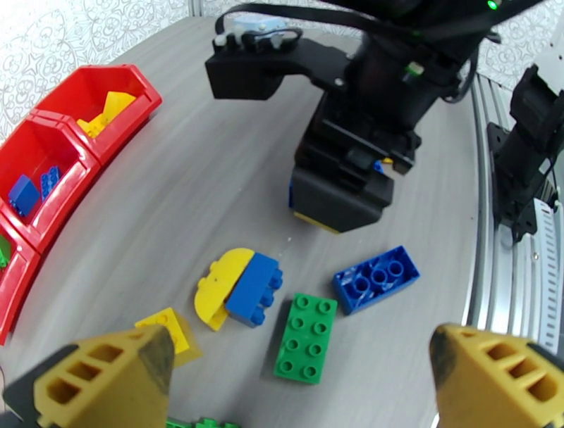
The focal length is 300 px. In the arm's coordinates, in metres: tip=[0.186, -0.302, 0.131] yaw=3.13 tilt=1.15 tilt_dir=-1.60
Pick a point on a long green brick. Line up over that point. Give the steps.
Long green brick: pixel (300, 360)
Spot straight below the gripper: (293, 374)
Gap right in the image ~ 0.005 m
Gap up in the image ~ 0.010 m
Image right, in the arm's axes = (cos(yaw), sin(yaw)) = (cos(3.13), sin(3.13)) = (-1.000, 0.012)
Image up, in the arm's axes = (-sin(yaw), cos(yaw)) = (-0.012, -1.000)
Move = gap right * image right + gap up * image up = 0.005 * (-1.000, 0.012) + 0.010 * (-0.012, -1.000) = (-0.005, -0.010) m
New position = tip + move = (0.186, -0.302) + (-0.005, -0.010) = (0.181, -0.312) m
Length of the move = sqrt((-0.005)**2 + (-0.010)**2) = 0.011 m
Already lined up (within 0.02 m)? 0.011 < 0.02, so yes
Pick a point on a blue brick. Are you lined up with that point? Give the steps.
Blue brick: pixel (366, 283)
Spot straight below the gripper: (293, 374)
Gap right in the image ~ 0.055 m
Gap up in the image ~ 0.067 m
Image right, in the arm's axes = (cos(yaw), sin(yaw)) = (cos(3.13), sin(3.13)) = (-1.000, 0.012)
Image up, in the arm's axes = (-sin(yaw), cos(yaw)) = (-0.012, -1.000)
Move = gap right * image right + gap up * image up = 0.055 * (-1.000, 0.012) + 0.067 * (-0.012, -1.000) = (-0.056, -0.066) m
New position = tip + move = (0.186, -0.302) + (-0.056, -0.066) = (0.130, -0.368) m
Length of the move = sqrt((-0.056)**2 + (-0.066)**2) = 0.087 m
Lined up (within 0.02 m)? 0.087 >= 0.02, so no
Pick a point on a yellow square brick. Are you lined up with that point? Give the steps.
Yellow square brick: pixel (187, 350)
Spot straight below the gripper: (293, 374)
Gap right in the image ~ -0.069 m
Gap up in the image ~ 0.009 m
Image right, in the arm's axes = (cos(yaw), sin(yaw)) = (cos(3.13), sin(3.13)) = (-1.000, 0.012)
Image up, in the arm's axes = (-sin(yaw), cos(yaw)) = (-0.012, -1.000)
Move = gap right * image right + gap up * image up = -0.069 * (-1.000, 0.012) + 0.009 * (-0.012, -1.000) = (0.069, -0.010) m
New position = tip + move = (0.186, -0.302) + (0.069, -0.010) = (0.255, -0.312) m
Length of the move = sqrt(0.069**2 + (-0.010)**2) = 0.070 m
Lined up (within 0.02 m)? 0.070 >= 0.02, so no
